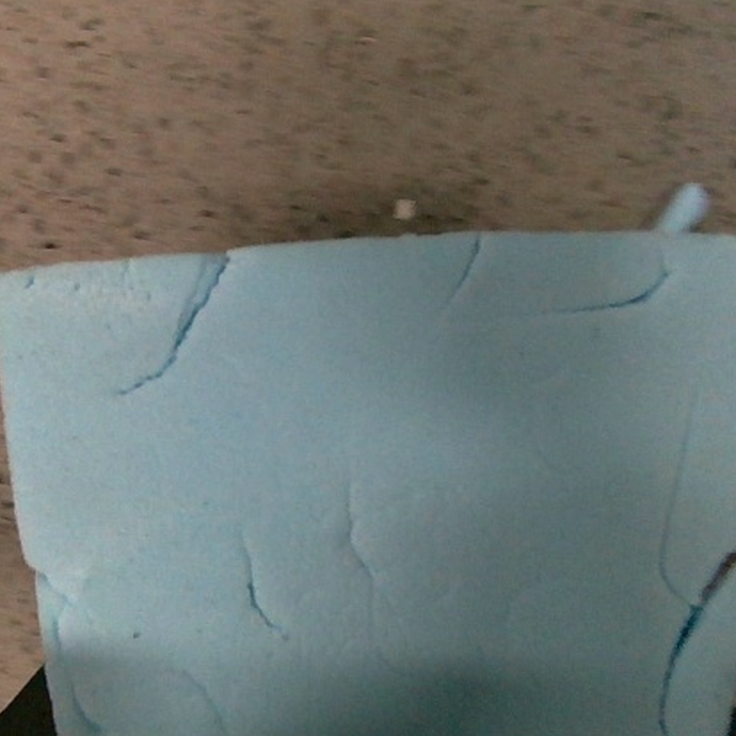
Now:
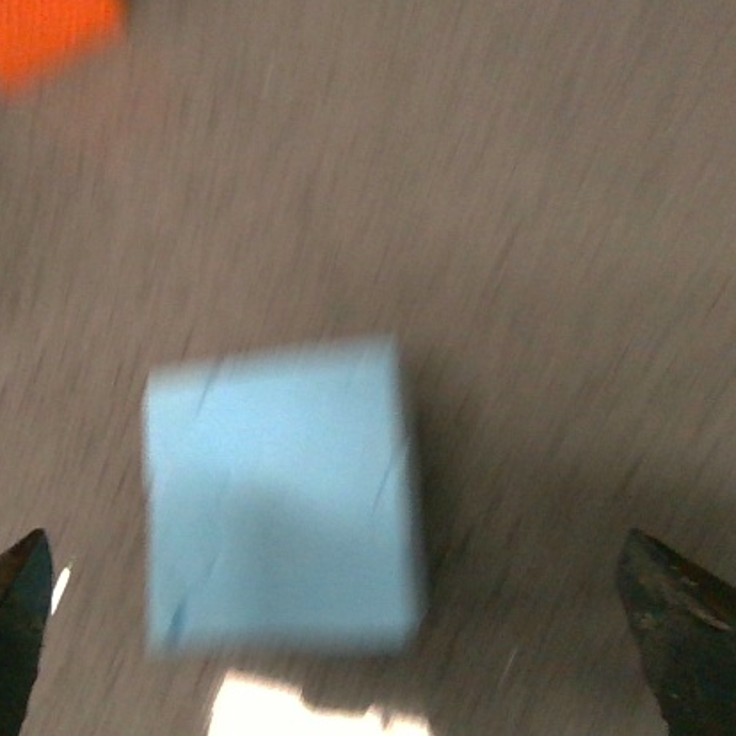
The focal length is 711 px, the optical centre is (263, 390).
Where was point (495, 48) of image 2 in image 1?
out of view
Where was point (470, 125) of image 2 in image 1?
out of view
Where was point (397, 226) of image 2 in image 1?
out of view
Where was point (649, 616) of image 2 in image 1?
on the gripper
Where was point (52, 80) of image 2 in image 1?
out of view
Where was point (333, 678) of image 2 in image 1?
out of view
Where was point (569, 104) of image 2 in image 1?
out of view
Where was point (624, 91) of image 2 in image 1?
out of view
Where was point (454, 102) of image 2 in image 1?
out of view
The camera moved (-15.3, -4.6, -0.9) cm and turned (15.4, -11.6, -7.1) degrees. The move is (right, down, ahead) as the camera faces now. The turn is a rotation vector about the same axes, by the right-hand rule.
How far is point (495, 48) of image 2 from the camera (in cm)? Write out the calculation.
In image 1: out of view, so can't triangulate
Depth by eye: about 21.6 cm
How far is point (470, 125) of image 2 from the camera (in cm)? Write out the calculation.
In image 1: out of view, so can't triangulate
Depth by eye: about 21.2 cm
